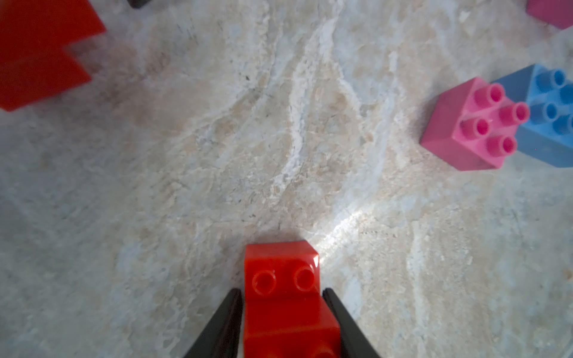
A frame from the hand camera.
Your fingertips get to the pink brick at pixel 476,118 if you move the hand 9 cm right, 7 cm up and 3 cm forward.
